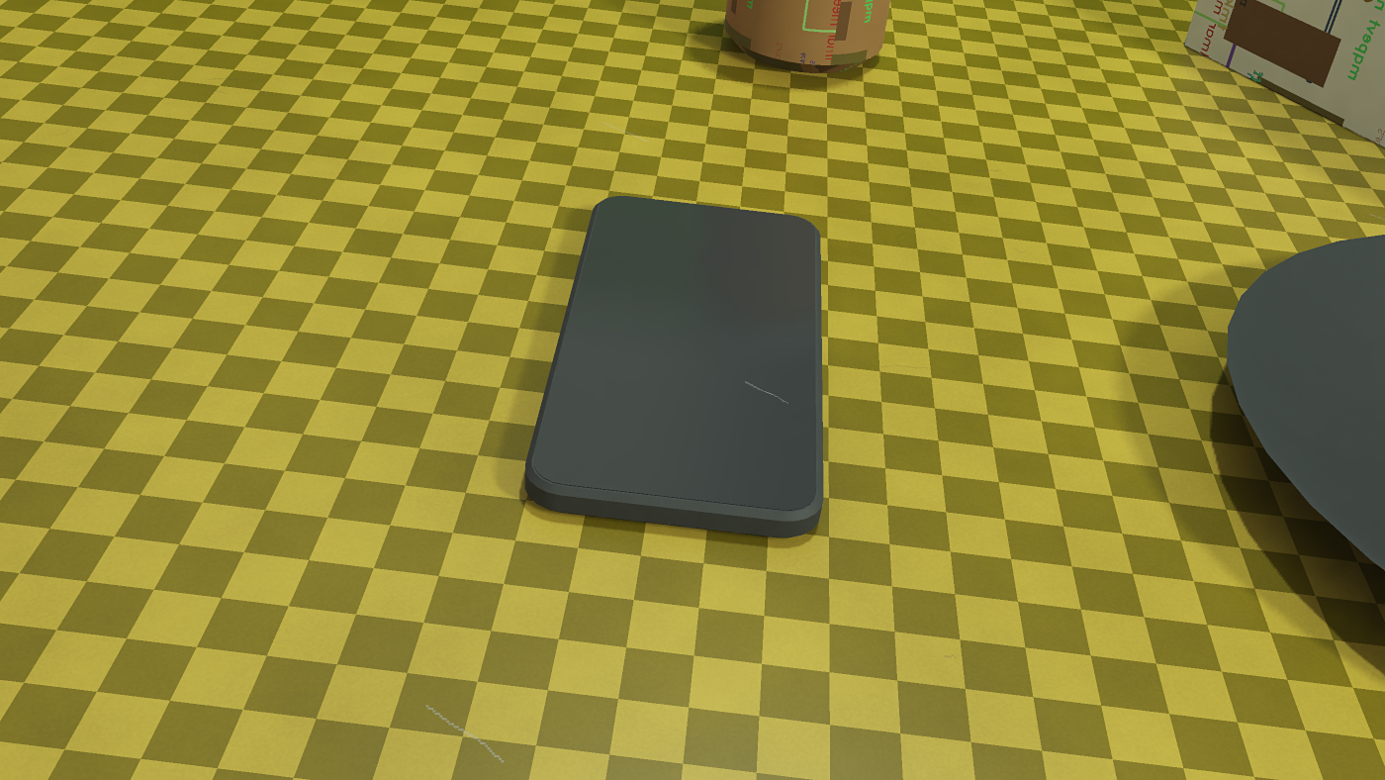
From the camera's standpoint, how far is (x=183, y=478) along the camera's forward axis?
0.327 metres

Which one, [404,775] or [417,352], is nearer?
[404,775]

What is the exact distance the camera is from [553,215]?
0.444 meters

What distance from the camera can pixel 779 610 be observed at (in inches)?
12.22

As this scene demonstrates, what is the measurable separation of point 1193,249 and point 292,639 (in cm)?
31.8

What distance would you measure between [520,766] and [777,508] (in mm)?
89

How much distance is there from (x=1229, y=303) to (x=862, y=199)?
0.396 feet

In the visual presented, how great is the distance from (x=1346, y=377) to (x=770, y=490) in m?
0.178

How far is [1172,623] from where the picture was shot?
31.9 cm

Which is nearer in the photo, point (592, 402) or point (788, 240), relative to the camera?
point (592, 402)

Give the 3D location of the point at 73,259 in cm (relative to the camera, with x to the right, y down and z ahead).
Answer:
(-17.4, -3.7, 39.8)

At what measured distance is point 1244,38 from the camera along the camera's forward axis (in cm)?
59.1

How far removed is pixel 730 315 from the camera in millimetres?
391

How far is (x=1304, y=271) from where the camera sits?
1.377 ft

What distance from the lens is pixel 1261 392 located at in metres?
0.366

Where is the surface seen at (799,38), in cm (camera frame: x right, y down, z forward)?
(4.1, -13.5, 54.1)

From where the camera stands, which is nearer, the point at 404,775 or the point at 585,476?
the point at 404,775
